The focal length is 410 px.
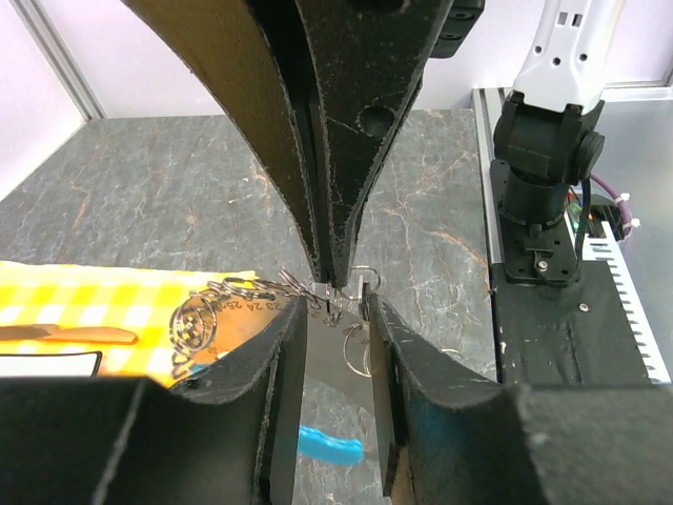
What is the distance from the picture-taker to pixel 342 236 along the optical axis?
0.405 feet

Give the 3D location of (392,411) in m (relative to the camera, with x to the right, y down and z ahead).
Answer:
(0.011, 0.034, 0.088)

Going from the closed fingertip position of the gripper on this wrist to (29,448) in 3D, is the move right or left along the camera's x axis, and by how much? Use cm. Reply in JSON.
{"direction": "left", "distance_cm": 2.1}

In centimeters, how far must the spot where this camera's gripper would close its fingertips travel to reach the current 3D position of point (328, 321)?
1.8

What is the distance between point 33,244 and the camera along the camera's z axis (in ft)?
1.765

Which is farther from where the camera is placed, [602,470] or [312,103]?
[312,103]

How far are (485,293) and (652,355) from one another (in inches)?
5.63

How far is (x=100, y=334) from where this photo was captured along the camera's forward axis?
41.7 cm

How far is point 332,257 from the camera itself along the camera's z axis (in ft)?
0.436

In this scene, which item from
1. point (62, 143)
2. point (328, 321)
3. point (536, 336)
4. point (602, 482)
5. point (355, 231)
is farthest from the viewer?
point (62, 143)

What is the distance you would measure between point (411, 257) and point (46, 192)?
0.560m

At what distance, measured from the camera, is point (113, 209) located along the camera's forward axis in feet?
1.872

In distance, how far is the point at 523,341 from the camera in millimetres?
365

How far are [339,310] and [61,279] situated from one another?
456 millimetres

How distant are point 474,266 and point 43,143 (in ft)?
2.463

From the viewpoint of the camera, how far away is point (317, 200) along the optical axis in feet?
0.372

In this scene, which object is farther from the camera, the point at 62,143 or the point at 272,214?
the point at 62,143

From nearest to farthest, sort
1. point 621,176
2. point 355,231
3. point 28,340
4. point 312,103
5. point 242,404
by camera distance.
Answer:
1. point 242,404
2. point 312,103
3. point 355,231
4. point 28,340
5. point 621,176

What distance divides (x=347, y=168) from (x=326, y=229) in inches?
1.09

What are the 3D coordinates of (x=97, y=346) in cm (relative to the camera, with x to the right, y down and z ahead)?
(-24.7, 9.3, 41.2)

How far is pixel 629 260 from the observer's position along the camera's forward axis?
410 mm

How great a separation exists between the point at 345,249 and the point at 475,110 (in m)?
0.584

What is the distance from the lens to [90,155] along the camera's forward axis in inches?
26.78

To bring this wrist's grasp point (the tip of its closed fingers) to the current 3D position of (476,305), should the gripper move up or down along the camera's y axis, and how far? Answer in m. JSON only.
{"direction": "down", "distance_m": 0.031}

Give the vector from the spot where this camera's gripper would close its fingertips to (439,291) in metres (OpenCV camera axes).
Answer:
(0.098, 0.019, 0.264)

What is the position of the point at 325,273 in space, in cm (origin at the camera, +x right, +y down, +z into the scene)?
(-0.6, 0.6, 14.2)

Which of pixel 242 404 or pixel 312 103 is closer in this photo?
pixel 242 404
